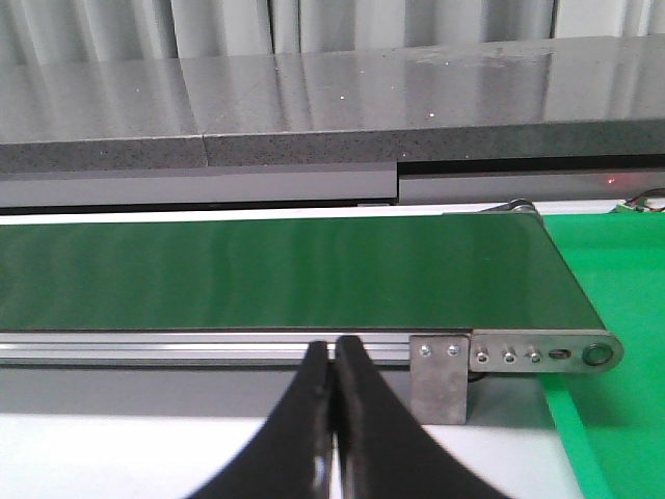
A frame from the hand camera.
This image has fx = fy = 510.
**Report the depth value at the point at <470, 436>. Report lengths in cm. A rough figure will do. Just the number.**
32

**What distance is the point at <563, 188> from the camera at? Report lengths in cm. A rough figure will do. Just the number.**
59

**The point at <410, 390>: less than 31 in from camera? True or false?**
true

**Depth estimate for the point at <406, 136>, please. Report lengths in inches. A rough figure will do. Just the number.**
22

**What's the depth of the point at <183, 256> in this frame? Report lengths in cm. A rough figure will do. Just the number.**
40

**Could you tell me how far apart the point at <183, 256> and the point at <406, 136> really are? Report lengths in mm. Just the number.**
287

